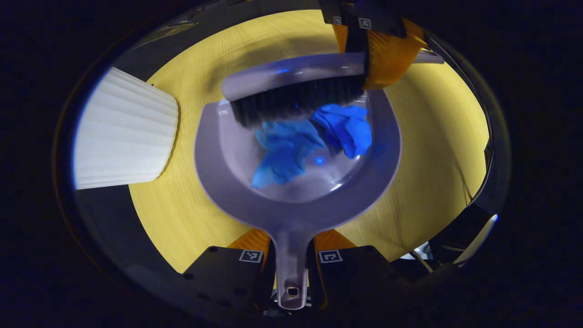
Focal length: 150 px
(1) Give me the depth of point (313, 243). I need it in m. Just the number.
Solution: 0.092
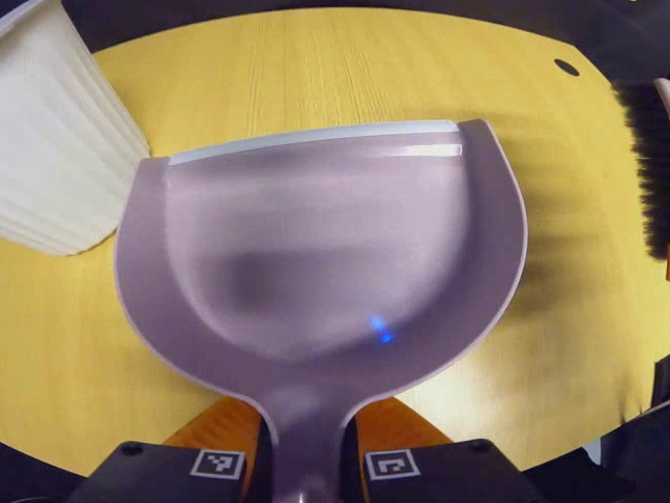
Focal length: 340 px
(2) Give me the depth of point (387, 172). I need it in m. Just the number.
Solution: 0.155
